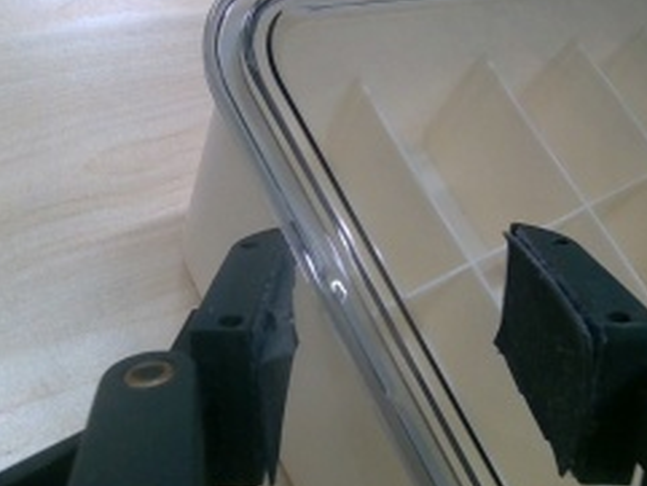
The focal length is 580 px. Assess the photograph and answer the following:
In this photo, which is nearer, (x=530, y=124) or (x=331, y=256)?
(x=331, y=256)

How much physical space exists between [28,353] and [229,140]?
86 mm

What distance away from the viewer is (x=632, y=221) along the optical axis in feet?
0.735

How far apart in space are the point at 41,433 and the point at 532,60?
208 mm

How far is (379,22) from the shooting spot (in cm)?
15.1

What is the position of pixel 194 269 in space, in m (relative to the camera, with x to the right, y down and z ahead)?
(-0.038, 0.008, 0.172)

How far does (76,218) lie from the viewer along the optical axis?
172 millimetres

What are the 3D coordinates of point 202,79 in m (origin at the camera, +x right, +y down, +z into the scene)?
(-0.044, -0.060, 0.213)

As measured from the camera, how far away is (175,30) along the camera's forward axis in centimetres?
21.8

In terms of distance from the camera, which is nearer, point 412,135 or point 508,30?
point 508,30

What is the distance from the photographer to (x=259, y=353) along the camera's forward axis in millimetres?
74

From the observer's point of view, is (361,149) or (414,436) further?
(361,149)

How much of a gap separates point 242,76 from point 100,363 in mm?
90

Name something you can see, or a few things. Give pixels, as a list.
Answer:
- clear lid (524,36)

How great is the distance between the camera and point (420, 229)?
0.166m

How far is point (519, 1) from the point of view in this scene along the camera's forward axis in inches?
7.15

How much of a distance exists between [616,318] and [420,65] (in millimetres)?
129

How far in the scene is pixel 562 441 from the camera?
0.079 metres
